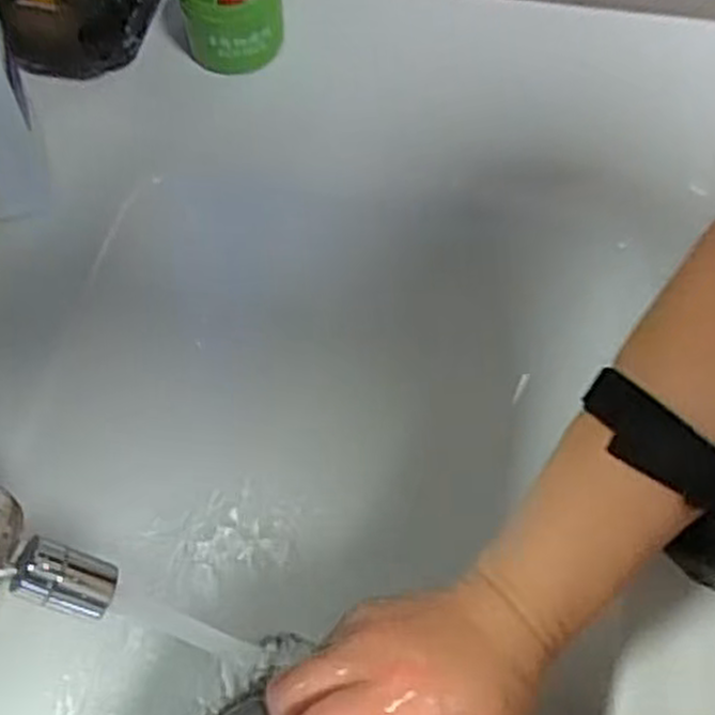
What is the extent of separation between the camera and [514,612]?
0.363 m

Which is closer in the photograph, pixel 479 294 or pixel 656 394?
pixel 656 394

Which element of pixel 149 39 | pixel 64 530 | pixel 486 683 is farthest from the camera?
pixel 149 39

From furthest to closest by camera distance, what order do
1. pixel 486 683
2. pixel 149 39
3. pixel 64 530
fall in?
pixel 149 39 → pixel 64 530 → pixel 486 683

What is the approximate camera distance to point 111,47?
0.598m

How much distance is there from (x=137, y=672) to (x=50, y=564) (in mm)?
196

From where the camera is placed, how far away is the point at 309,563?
57.4cm

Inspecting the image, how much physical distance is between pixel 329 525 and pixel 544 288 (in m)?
0.217

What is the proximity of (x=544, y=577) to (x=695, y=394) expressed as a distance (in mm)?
98

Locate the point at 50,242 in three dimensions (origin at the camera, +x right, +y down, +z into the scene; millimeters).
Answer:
(-208, -78, 558)

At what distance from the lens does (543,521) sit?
37.4 centimetres

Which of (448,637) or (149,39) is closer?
(448,637)

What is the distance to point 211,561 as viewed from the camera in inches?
22.23

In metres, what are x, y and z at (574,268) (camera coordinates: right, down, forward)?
(0.140, -0.057, 0.565)

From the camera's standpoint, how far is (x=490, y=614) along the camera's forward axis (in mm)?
361

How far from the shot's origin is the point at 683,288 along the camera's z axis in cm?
35.8

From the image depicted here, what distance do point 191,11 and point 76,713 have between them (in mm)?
466

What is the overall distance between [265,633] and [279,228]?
274 millimetres

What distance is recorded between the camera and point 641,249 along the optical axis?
1.799ft

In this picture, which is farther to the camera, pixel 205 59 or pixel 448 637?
pixel 205 59

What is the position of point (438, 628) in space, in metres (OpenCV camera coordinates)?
(0.034, 0.114, 0.353)

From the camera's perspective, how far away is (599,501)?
363 mm

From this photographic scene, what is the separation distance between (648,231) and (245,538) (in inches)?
12.97
